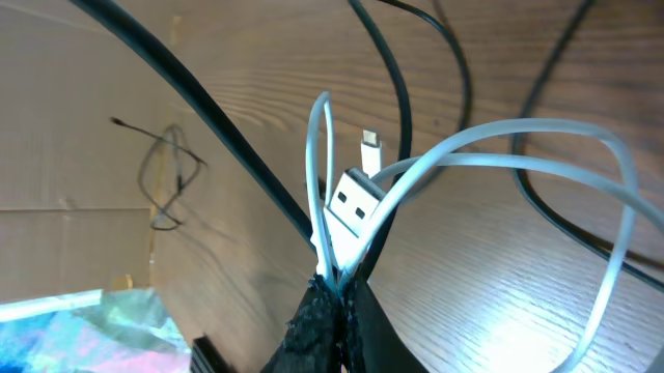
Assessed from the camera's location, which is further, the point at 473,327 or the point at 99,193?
the point at 99,193

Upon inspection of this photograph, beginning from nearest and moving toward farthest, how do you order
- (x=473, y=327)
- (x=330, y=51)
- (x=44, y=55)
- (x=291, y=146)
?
(x=473, y=327) → (x=330, y=51) → (x=291, y=146) → (x=44, y=55)

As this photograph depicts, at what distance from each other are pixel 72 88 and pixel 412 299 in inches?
30.74

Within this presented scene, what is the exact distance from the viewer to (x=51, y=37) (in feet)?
2.139

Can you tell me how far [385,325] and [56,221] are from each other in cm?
88.7

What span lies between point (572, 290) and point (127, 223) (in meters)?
0.877

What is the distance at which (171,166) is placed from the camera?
29.91 inches

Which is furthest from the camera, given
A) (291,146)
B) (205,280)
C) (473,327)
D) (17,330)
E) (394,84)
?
(17,330)

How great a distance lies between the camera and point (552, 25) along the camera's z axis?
21.5cm

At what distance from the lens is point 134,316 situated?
2.861 feet

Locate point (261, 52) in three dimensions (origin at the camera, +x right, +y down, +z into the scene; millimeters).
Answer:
(-96, -191, 484)

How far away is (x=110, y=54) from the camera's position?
2.345 ft

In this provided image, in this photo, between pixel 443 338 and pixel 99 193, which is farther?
pixel 99 193

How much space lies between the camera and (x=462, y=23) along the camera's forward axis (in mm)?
261

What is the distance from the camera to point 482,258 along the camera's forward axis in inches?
9.57

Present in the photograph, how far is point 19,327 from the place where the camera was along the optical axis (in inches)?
28.51

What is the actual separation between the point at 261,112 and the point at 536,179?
14.20 inches

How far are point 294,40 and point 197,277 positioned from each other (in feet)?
1.506

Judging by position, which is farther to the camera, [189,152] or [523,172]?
[189,152]

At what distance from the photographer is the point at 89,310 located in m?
0.801

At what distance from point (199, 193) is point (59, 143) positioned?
0.337m

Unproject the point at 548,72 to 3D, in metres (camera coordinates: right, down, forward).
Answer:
(0.142, -0.073, 0.216)

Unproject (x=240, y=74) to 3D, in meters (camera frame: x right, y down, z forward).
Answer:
(-0.140, -0.175, 0.531)
